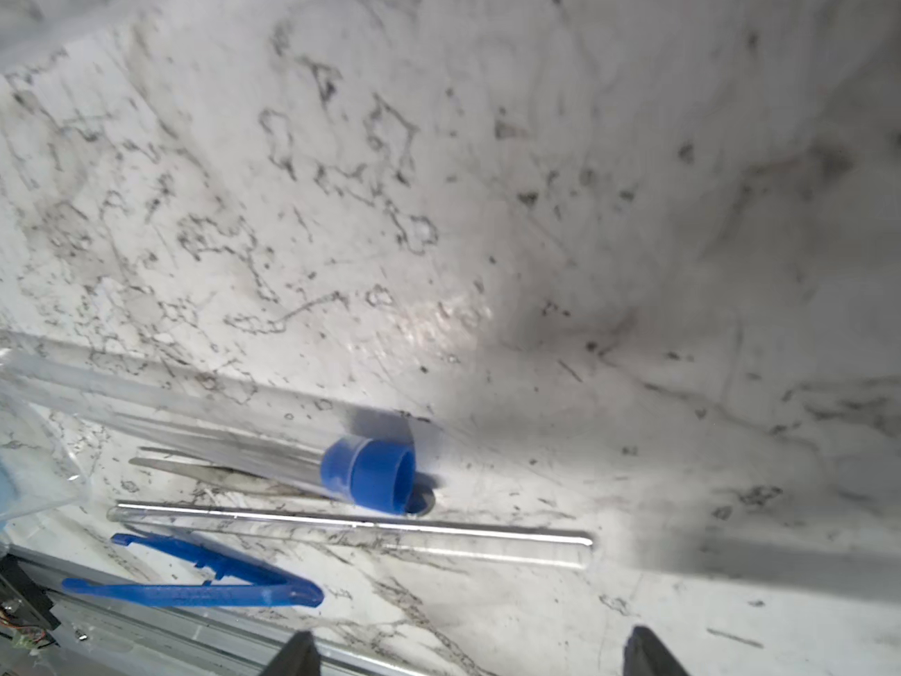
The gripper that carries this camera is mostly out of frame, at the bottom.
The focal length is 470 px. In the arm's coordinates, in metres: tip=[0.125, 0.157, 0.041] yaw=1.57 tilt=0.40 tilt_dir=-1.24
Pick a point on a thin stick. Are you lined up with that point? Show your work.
Thin stick: at (350, 533)
Spot straight below the gripper: (505, 536)
Gap right in the picture ≈ -0.049 m
Gap up in the picture ≈ -0.019 m
Picture right, in the arm's axes = (cos(yaw), sin(yaw)) = (cos(1.57), sin(1.57)) = (0.001, 1.000)
Picture up, in the arm's axes = (-sin(yaw), cos(yaw)) = (-1.000, 0.001)
Move = gap right × picture right + gap up × picture up = -0.049 × (0.001, 1.000) + (-0.019) × (-1.000, 0.001) = (0.019, -0.049) m
Target = tip + move = (0.125, 0.157) + (0.019, -0.049) = (0.144, 0.108) m
Distance to move = √(0.019² + (-0.049)²) = 0.053 m
Lined up (within 0.02 m)? 0.053 ≥ 0.02, so no
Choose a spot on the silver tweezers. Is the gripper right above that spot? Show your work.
Silver tweezers: at (221, 474)
Spot straight below the gripper: (505, 536)
Gap right in the picture ≈ -0.096 m
Gap up in the picture ≈ -0.011 m (measured parallel to the ground, though from here the point appears above the landing spot)
Picture right, in the arm's axes = (cos(yaw), sin(yaw)) = (cos(1.57), sin(1.57)) = (0.001, 1.000)
Picture up, in the arm's axes = (-sin(yaw), cos(yaw)) = (-1.000, 0.001)
Move = gap right × picture right + gap up × picture up = -0.096 × (0.001, 1.000) + (-0.011) × (-1.000, 0.001) = (0.011, -0.096) m
Target = tip + move = (0.125, 0.157) + (0.011, -0.096) = (0.136, 0.061) m
Distance to move = √(0.011² + (-0.096)²) = 0.097 m
Lined up (within 0.02 m)? 0.097 ≥ 0.02, so no
